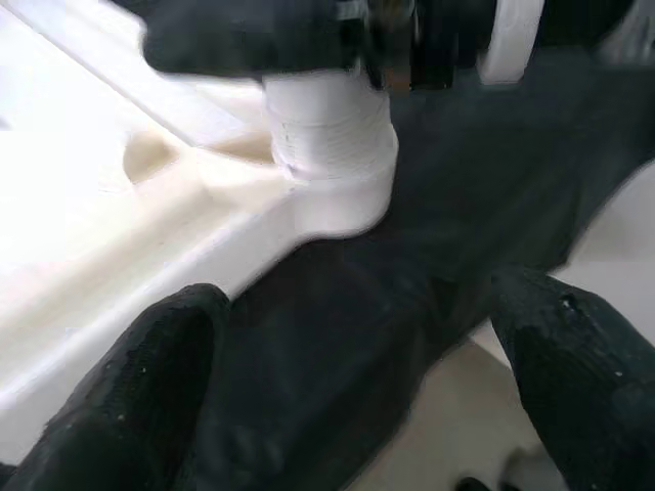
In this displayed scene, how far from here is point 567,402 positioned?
0.07 metres

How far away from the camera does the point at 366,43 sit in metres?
0.11

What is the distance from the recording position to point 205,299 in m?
0.09

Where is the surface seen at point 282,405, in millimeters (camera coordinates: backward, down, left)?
(-157, 60, 18)

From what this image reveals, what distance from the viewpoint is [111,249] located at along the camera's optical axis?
16.4 centimetres

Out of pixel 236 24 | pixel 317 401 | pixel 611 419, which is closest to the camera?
pixel 611 419

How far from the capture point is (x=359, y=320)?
17.6 cm

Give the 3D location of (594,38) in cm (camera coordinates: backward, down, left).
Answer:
(-10.9, -5.4, -6.9)

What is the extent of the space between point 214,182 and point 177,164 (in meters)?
0.02

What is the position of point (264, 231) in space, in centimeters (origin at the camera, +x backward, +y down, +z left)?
(-17.1, -0.6, 2.7)

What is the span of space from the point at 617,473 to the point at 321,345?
0.12m

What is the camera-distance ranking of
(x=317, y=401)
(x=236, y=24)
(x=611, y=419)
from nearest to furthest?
1. (x=611, y=419)
2. (x=236, y=24)
3. (x=317, y=401)

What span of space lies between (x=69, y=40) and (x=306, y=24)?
0.20m

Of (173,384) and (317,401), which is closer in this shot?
(173,384)

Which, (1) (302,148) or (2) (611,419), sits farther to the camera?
(1) (302,148)

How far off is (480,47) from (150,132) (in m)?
0.15

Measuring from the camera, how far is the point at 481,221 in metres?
0.21

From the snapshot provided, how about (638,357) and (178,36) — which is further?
(178,36)

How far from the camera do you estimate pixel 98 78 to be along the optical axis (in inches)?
8.41

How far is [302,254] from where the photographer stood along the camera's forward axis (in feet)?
0.62

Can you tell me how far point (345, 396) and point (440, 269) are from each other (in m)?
0.07

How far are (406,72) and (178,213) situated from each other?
0.11 meters

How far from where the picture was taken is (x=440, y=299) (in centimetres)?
19.4
